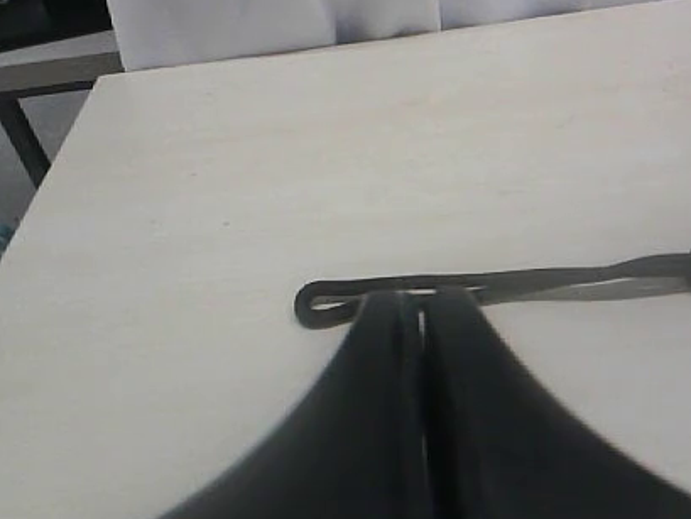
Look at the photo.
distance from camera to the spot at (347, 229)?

46.5 centimeters

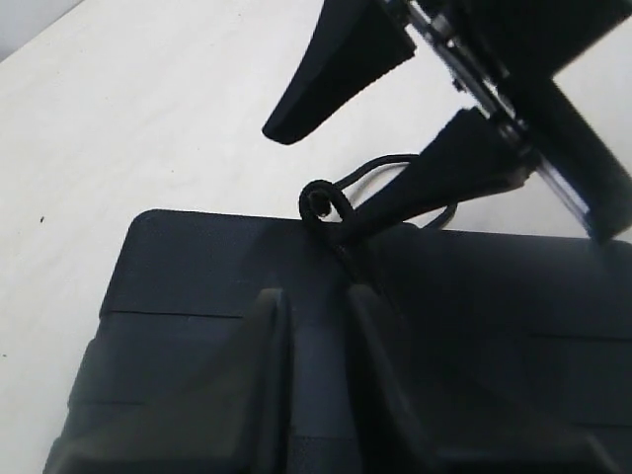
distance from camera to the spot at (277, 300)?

10.5 centimeters

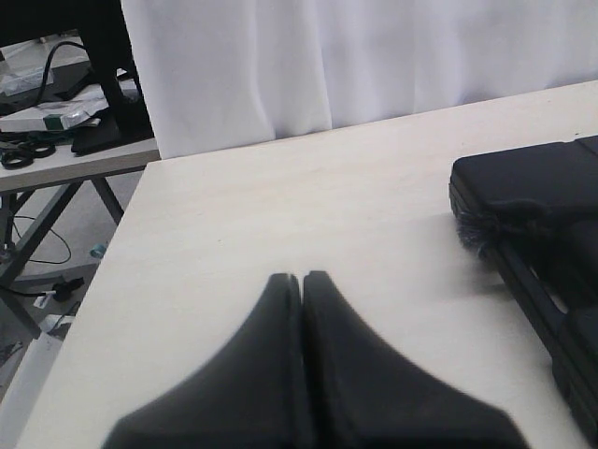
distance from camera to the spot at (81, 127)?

82.6 centimeters

